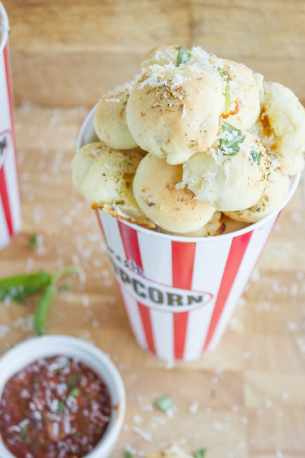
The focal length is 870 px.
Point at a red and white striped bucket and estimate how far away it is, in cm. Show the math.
Pixel: (181, 279)
Endpoints: (77, 145), (227, 320)
Span in pixels = √((227 − 77)² + (320 − 145)²) = 230 px
Actual span ≈ 12.2 cm
Distance = focal length × actual span ÷ span in pixels = 870 × 12.2 ÷ 230 = 46.1 cm
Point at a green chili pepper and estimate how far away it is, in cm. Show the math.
Pixel: (49, 299)
Endpoints: (34, 330), (68, 265)
Span in pixels = √((68 − 34)² + (330 − 265)²) = 73 px
Actual span ≈ 4.6 cm
Distance = focal length × actual span ÷ span in pixels = 870 × 4.6 ÷ 73 = 54.8 cm
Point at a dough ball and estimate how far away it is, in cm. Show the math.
Pixel: (175, 111)
Endpoints: (138, 143), (217, 75)
Span in pixels = √((217 − 138)² + (143 − 75)²) = 104 px
Actual span ≈ 4.6 cm
Distance = focal length × actual span ÷ span in pixels = 870 × 4.6 ÷ 104 = 38.5 cm
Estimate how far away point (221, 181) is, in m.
0.38
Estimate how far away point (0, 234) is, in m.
0.58
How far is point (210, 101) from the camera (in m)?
0.38
